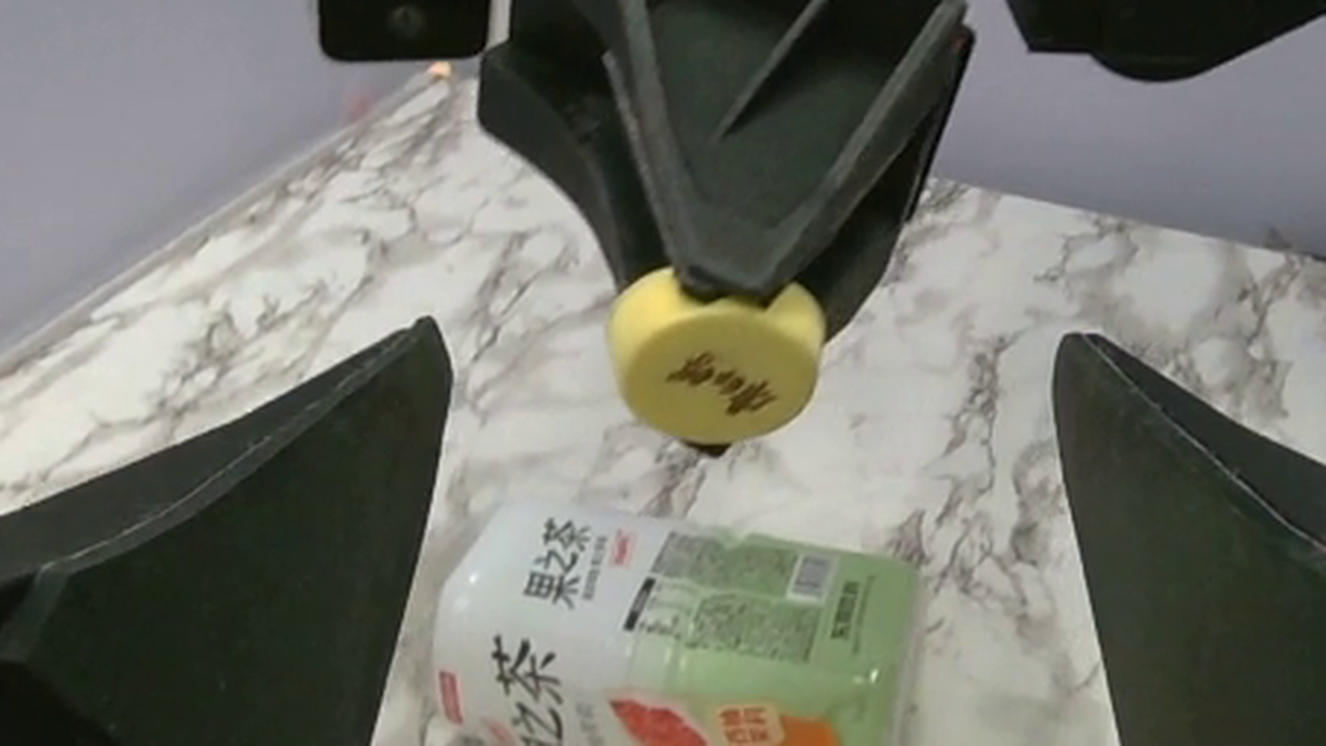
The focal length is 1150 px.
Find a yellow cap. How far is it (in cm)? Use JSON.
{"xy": [709, 370], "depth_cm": 16.9}
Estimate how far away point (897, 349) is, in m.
0.651
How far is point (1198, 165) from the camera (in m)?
0.781
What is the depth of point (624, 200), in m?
0.217
